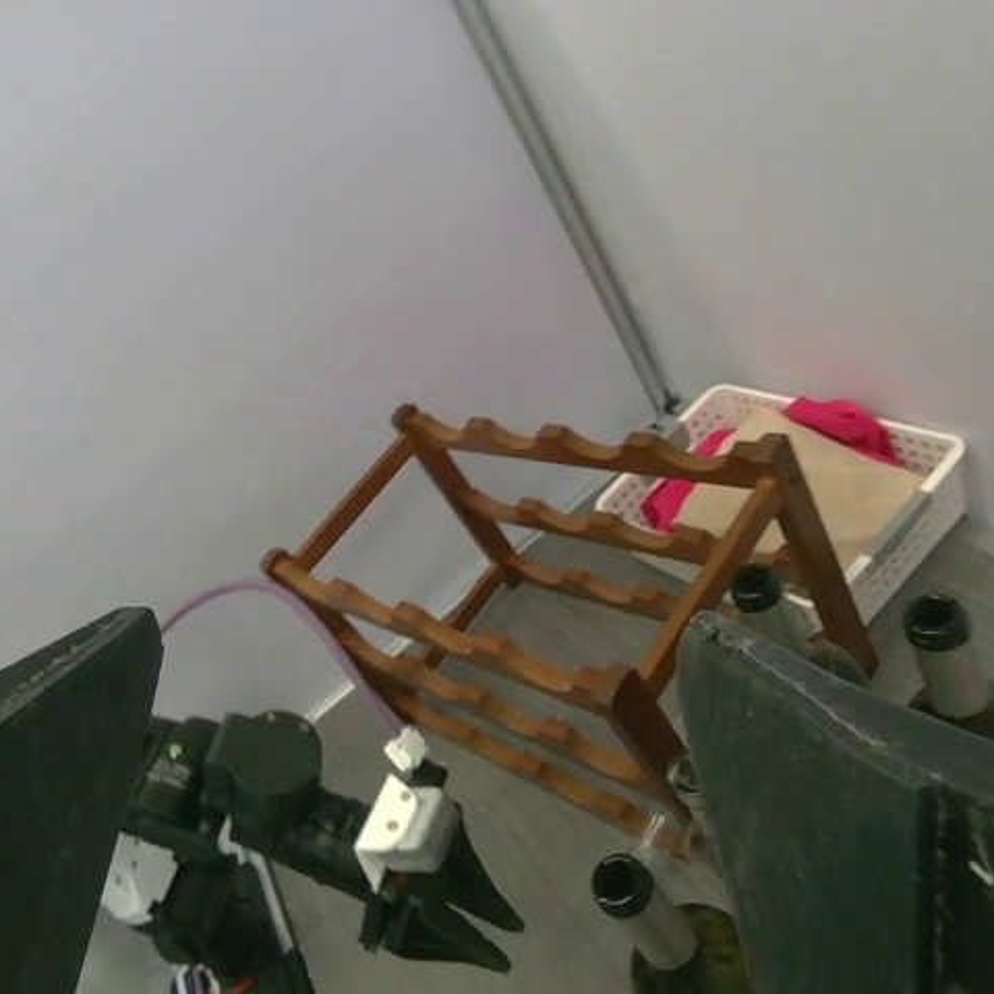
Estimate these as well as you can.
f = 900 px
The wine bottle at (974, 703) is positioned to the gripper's right.
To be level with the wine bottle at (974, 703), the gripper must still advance 13.4 cm.
